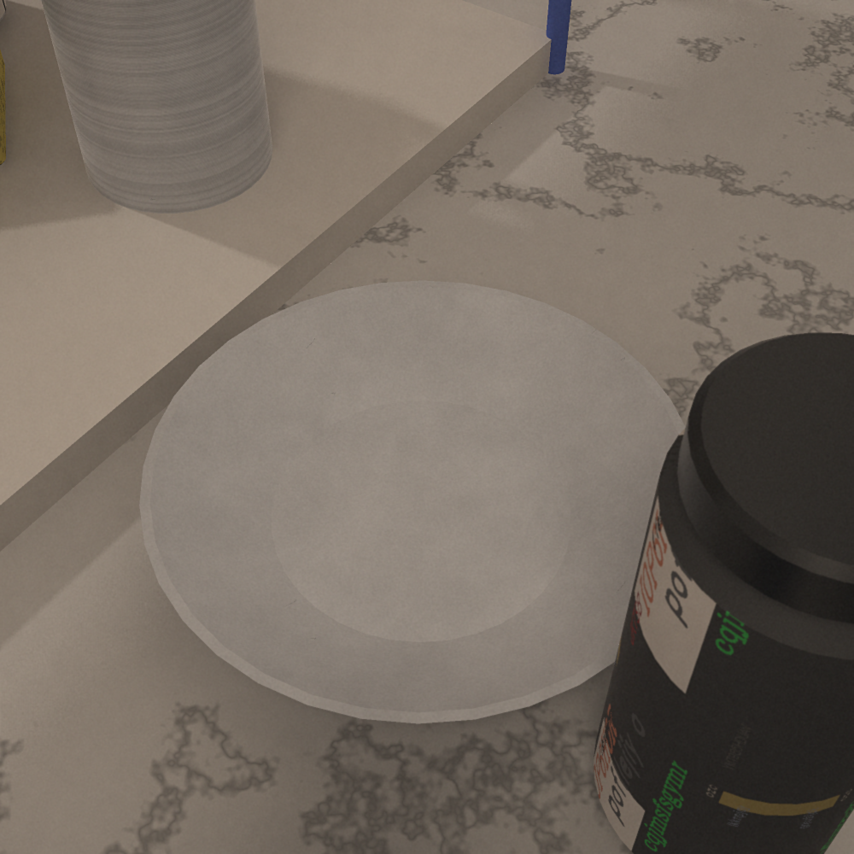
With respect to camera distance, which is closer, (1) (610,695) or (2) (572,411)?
(1) (610,695)

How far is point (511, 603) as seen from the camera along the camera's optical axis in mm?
338

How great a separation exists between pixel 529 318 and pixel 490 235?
2.88 inches

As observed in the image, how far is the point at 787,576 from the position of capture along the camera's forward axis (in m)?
0.191

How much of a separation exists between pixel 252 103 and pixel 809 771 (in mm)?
298

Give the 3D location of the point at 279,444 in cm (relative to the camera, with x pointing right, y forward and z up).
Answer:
(-4.6, 37.3, -0.6)

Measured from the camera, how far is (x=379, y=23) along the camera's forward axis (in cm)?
51.8

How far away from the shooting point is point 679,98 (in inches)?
20.07

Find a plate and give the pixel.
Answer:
[409,500]

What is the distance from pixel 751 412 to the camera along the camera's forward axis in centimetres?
20.7

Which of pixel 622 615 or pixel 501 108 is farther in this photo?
pixel 501 108

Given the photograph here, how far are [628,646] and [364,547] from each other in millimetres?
117

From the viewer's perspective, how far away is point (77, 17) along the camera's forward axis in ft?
1.239

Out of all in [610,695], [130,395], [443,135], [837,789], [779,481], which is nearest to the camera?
[779,481]

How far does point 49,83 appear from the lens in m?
0.488

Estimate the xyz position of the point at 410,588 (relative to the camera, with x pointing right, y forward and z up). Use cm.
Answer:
(-0.5, 34.1, -4.7)

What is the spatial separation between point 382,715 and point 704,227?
0.815 ft

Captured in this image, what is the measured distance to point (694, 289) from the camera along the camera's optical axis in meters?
0.430
